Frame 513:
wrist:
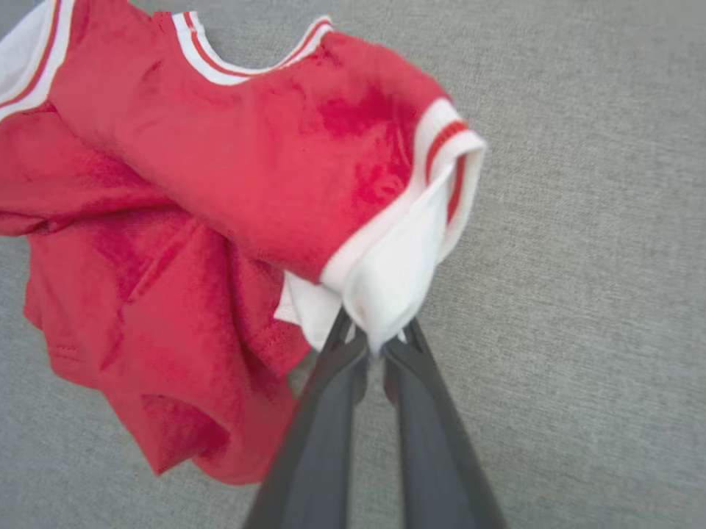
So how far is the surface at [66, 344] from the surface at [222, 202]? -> I get 12.3 centimeters.
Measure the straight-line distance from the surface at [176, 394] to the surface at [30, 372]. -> Somewhere around 13.6 centimeters.
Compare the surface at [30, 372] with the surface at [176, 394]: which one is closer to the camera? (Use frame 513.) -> Pretty sure it's the surface at [176, 394].
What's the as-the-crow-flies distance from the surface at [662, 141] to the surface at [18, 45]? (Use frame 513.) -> About 35.7 centimeters, straight-line.
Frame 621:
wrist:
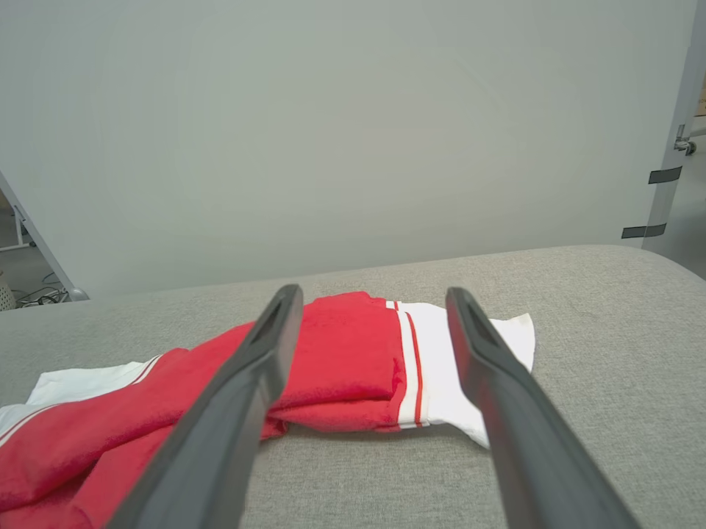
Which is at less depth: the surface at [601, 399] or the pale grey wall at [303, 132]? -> The surface at [601, 399], by the look of it.
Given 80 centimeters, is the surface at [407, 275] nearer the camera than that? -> Yes.
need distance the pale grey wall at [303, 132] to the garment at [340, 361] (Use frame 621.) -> I'd say 42.0 centimeters.
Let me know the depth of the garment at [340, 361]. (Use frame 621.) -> Roughly 26.6 centimeters from the viewpoint.
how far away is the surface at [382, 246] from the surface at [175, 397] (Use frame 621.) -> Somewhere around 46.9 centimeters.
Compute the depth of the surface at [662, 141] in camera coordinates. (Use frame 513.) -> 15.6 centimeters from the camera.
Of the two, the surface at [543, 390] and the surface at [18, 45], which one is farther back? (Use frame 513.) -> The more distant is the surface at [18, 45].
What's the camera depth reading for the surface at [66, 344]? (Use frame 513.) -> The surface at [66, 344] sits about 17.1 centimeters away.
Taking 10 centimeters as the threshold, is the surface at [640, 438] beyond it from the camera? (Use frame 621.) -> Yes.
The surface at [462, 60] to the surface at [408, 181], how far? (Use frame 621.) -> Straight line: 18.6 centimeters.
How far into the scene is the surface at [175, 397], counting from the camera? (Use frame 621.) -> The camera is 23.1 centimeters from the surface at [175, 397].
